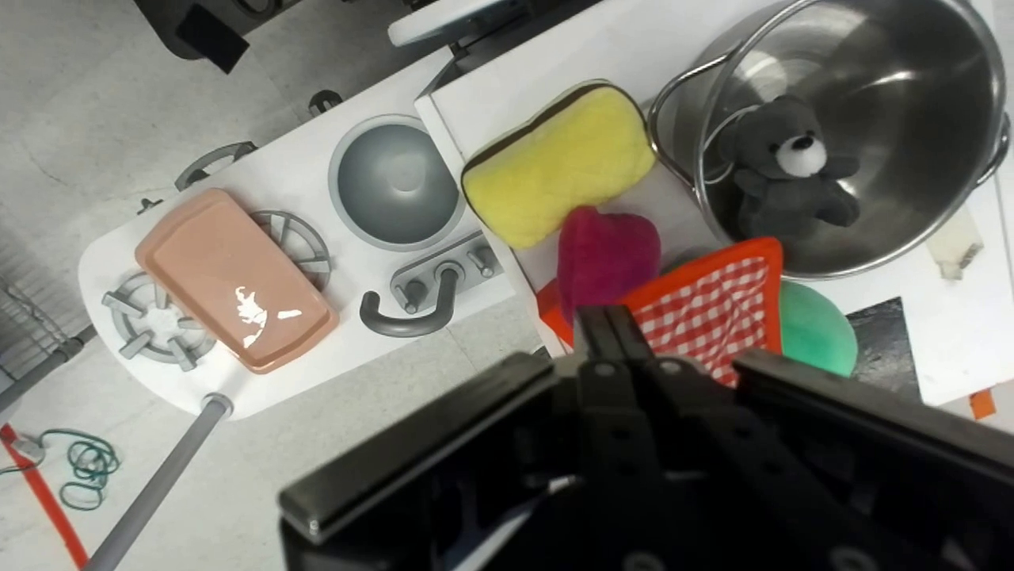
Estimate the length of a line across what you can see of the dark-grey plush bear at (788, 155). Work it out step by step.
Actual size ≈ 6.2 cm
Edge pixels: (774, 100), (807, 228)
Size in pixels = √((807 - 774)² + (228 - 100)²) = 132 px
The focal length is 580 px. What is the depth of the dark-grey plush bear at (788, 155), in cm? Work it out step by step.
Depth = focal length · actual size / size in pixels = 580 · 6.2 / 132 = 27.2 cm
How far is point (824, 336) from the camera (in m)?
0.276
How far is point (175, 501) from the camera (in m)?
1.541
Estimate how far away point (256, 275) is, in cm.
71.7
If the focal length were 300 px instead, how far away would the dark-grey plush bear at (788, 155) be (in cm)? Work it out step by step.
Depth = focal length · actual size / size in pixels = 300 · 6.2 / 132 = 14.1 cm
